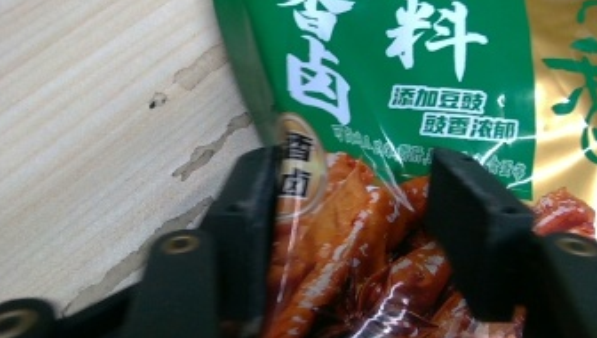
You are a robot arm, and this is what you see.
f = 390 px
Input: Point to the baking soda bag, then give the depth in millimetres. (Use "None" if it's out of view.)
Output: None
Input: Find a snack bag and give the pixel. (Use "None" if it's out of view.)
Output: (x=441, y=75)
Input: Give me the depth of the surface at (x=580, y=45). Tell me briefly.
Output: 116 millimetres.
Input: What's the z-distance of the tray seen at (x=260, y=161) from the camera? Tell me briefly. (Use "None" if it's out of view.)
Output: None
Input: How much distance separates the camera from the surface at (x=144, y=4)? Tell me briefly.
Output: 137 millimetres, roughly.
